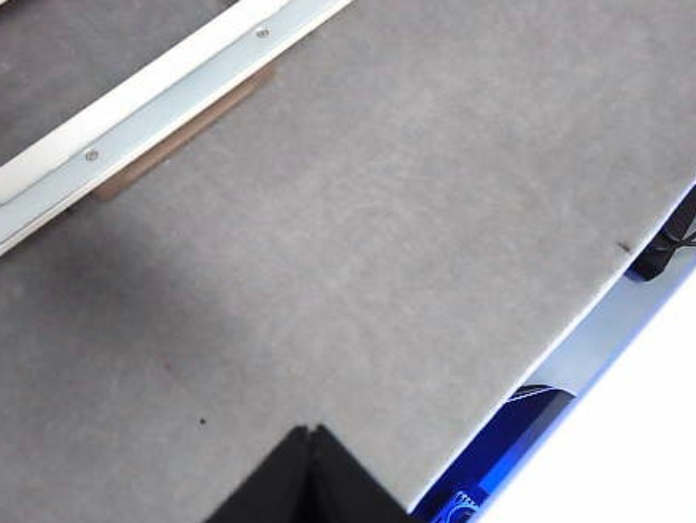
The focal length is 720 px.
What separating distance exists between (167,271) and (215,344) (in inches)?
2.07

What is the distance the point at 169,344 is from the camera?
402 millimetres

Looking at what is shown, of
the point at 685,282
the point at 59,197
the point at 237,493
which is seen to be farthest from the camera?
the point at 685,282

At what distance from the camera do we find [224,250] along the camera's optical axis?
1.392 ft

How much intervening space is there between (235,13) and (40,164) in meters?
0.14

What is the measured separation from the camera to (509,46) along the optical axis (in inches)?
19.40

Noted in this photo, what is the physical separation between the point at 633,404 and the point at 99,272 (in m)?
0.31

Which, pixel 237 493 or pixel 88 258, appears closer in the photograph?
pixel 237 493

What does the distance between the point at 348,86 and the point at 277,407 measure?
0.21 metres

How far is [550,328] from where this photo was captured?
42.8 cm

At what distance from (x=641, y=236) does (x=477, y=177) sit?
0.10 meters

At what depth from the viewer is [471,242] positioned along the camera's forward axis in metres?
0.44

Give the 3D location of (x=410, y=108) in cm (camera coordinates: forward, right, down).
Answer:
(46.9, 4.0, -9.7)

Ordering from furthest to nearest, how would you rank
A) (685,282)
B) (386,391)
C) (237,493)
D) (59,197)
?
(685,282) → (386,391) → (59,197) → (237,493)

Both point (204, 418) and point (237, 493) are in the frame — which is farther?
point (204, 418)

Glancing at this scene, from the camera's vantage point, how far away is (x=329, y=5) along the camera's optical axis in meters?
0.43

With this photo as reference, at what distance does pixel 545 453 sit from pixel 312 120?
243 mm

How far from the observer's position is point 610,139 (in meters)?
0.48

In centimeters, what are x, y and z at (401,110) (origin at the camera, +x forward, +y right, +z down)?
(46.8, 3.3, -9.6)

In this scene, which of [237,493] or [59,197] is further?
[59,197]

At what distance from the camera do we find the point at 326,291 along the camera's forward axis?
0.42m

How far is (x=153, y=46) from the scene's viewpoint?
466mm

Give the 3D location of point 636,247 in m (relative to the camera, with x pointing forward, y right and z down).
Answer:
(0.453, 0.175, -0.008)
